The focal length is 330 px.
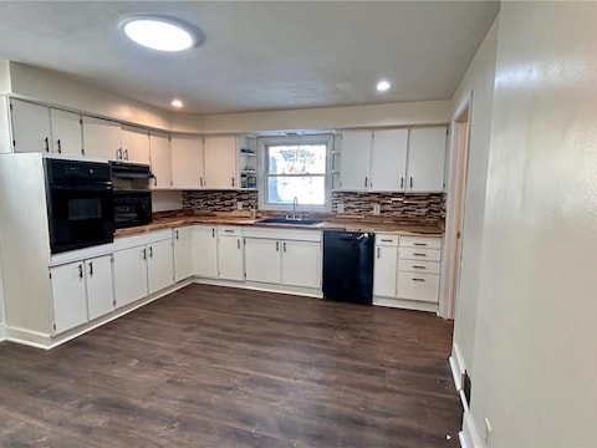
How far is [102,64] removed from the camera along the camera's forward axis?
2.58 meters

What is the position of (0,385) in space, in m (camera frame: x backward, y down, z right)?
(-2.33, 1.13, -2.10)

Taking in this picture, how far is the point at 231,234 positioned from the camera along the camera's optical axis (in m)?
4.43

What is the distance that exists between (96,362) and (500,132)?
3127 millimetres

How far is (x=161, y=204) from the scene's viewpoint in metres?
4.80

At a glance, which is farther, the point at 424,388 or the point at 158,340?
the point at 158,340

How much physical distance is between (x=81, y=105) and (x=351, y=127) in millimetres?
2832

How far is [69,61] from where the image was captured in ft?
8.34

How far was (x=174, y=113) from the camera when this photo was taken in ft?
14.4

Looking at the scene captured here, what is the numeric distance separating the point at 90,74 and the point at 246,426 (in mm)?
3012

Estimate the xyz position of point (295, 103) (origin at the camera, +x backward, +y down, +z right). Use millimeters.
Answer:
(-3835, -1384, -39)

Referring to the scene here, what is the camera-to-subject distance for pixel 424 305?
3.73m

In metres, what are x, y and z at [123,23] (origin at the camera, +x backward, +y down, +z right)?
(-1.89, -1.14, -1.00)

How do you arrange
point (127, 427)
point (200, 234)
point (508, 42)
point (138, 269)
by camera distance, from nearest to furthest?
1. point (508, 42)
2. point (127, 427)
3. point (138, 269)
4. point (200, 234)

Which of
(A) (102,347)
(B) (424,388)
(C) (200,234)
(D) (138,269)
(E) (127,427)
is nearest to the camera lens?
(E) (127,427)

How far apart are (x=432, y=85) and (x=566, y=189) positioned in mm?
2545

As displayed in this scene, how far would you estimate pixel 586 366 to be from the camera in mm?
765

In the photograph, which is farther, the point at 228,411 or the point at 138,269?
the point at 138,269

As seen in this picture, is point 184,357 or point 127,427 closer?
point 127,427

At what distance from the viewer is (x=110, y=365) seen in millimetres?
2588

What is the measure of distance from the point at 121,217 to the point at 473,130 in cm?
357

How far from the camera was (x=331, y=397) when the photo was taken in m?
2.22

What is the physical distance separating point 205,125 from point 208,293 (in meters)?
2.28
